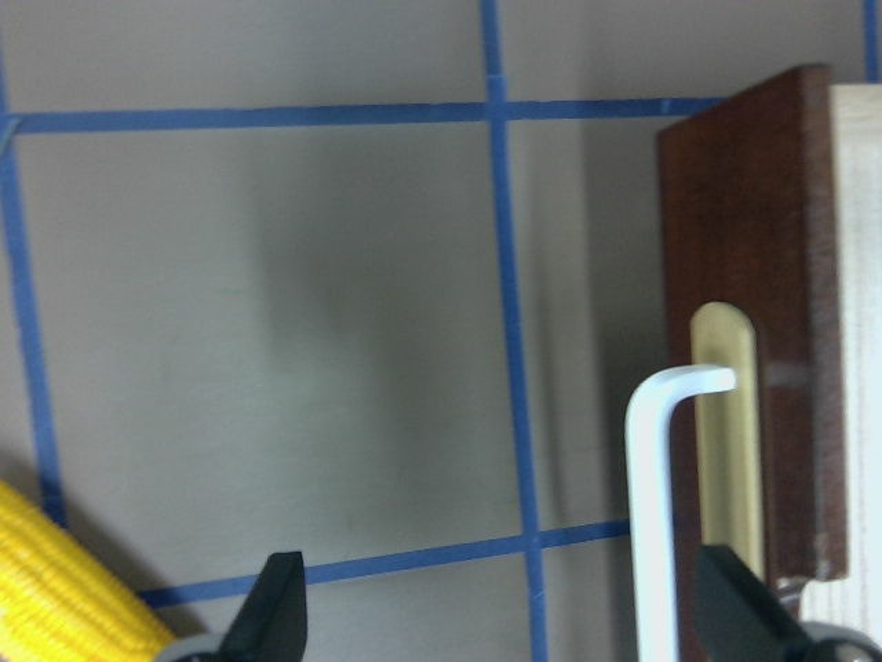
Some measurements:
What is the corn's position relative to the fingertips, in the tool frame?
You'd move 185 millimeters to the left, 82 millimeters down and 117 millimeters forward.
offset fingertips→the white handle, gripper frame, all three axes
Go 60 millimeters to the right, 35 millimeters up and 51 millimeters forward.
